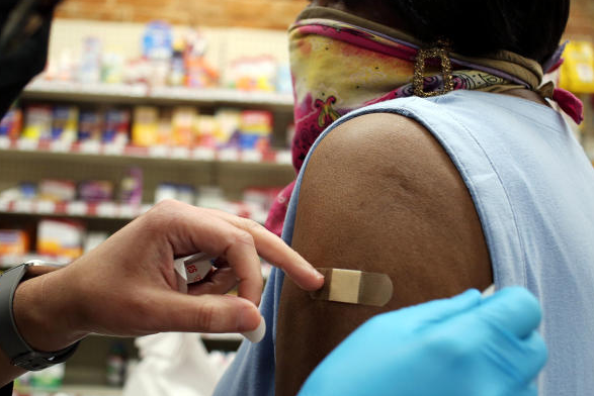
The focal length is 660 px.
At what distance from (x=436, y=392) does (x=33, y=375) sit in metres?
4.07

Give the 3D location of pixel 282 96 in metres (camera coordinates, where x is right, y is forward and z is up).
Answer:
(-0.09, 4.11, 0.64)

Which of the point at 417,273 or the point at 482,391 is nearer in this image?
the point at 482,391

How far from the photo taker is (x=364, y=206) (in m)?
0.74

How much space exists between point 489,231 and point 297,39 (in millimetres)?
470

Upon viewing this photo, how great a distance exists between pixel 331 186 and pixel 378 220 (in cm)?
8

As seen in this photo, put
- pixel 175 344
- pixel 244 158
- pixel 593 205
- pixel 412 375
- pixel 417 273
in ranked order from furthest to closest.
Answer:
pixel 244 158 → pixel 175 344 → pixel 593 205 → pixel 417 273 → pixel 412 375

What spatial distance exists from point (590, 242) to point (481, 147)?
202mm

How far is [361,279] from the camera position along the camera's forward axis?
2.39 ft

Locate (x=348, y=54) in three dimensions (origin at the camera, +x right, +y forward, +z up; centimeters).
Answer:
(7, 95, 21)

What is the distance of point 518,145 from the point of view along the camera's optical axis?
0.81 metres

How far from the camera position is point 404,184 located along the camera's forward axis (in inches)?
28.7

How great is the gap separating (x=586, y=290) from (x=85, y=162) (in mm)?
4392

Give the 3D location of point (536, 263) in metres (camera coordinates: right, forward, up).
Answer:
(0.27, 0.75, -0.07)

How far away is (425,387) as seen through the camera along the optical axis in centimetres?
58

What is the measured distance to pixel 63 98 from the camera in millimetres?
4629

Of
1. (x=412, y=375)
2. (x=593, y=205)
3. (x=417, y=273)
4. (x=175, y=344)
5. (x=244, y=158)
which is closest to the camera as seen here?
(x=412, y=375)

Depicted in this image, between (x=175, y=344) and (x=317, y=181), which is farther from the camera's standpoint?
(x=175, y=344)

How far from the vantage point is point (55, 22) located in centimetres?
481

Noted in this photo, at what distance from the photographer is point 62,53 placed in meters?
4.42

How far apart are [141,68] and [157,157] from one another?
58 centimetres

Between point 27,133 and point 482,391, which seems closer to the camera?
point 482,391

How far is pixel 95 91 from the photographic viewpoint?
163 inches
